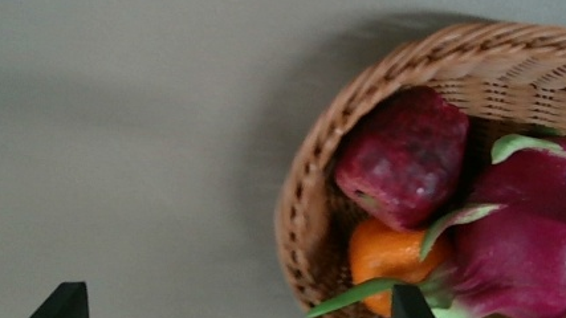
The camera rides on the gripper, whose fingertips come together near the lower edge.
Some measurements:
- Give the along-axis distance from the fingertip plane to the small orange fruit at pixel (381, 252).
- The small orange fruit at pixel (381, 252) is 147 millimetres ahead.
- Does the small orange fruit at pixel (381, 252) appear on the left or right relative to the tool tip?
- I'd say right.
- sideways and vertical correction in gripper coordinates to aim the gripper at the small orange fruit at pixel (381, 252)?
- The alignment correction needed for the small orange fruit at pixel (381, 252) in the tool frame is 77 millimetres to the right and 32 millimetres down.
